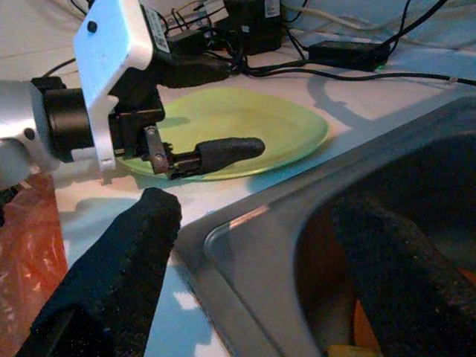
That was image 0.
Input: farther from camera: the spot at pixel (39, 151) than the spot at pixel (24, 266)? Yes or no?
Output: no
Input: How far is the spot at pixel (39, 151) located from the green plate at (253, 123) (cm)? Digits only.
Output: 23.9
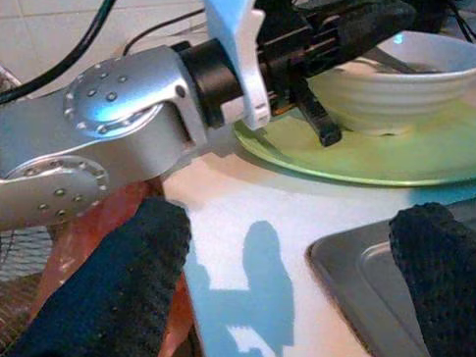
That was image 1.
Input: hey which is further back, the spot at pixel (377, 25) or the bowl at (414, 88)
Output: bowl at (414, 88)
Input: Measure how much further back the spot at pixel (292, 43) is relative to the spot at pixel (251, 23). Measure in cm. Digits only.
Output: 3.1
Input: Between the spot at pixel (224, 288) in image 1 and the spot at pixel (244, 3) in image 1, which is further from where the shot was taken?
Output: spot at pixel (224, 288) in image 1
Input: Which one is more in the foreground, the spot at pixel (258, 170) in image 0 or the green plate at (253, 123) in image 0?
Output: spot at pixel (258, 170) in image 0
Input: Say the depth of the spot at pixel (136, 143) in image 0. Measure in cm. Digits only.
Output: 19.9
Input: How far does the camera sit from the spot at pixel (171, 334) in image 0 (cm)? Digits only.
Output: 16.4
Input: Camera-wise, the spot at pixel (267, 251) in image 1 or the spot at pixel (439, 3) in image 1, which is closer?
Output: spot at pixel (267, 251) in image 1
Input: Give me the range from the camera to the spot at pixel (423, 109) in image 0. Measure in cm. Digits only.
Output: 35.9
